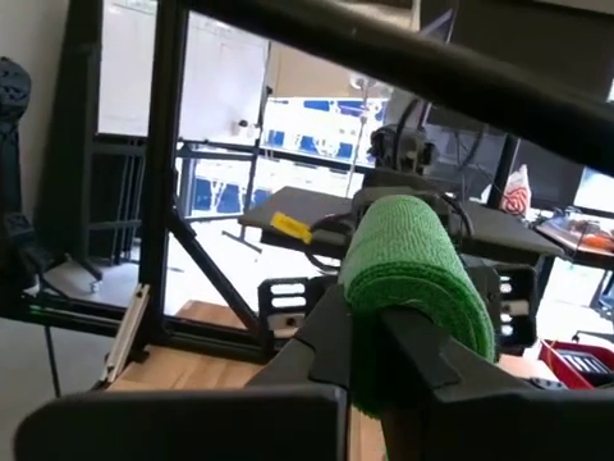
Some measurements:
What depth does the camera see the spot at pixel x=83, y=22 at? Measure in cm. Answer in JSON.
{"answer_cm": 245}
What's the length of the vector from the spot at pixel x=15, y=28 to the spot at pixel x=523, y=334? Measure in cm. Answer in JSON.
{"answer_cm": 310}
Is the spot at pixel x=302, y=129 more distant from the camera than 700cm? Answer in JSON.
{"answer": false}
